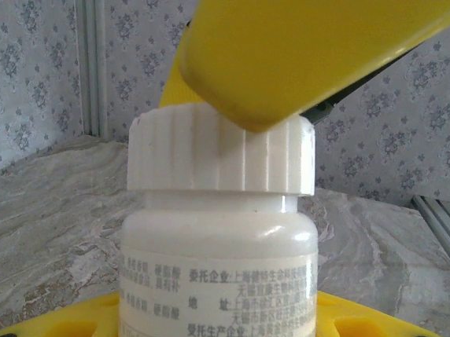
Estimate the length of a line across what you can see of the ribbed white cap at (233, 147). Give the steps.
Actual size ~ 3.7 cm
Endpoints: (129, 145), (314, 150)
Size in the image = sqrt((314 - 129)**2 + (150 - 145)**2) = 185 px
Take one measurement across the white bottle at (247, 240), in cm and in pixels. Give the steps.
Actual size ~ 3.8 cm
Endpoints: (122, 240), (316, 241)
Size in the image = sqrt((316 - 122)**2 + (241 - 240)**2) = 194 px
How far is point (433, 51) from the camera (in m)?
0.52
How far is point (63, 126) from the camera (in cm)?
65.3
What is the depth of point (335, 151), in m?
0.64
